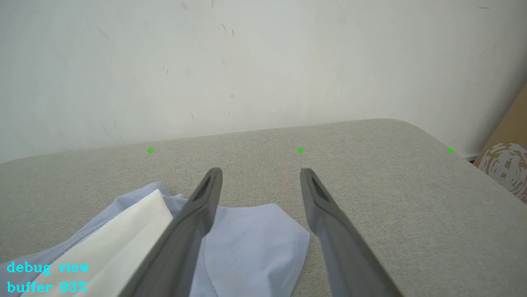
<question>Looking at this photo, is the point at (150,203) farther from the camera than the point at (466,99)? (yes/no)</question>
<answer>no</answer>
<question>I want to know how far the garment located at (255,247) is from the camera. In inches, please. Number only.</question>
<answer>8.6</answer>
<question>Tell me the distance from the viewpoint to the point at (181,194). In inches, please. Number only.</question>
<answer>11.1</answer>
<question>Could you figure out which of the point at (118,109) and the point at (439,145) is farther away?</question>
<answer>point at (118,109)</answer>
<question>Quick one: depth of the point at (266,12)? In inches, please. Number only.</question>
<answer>17.6</answer>
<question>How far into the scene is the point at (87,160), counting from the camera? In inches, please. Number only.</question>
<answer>16.1</answer>
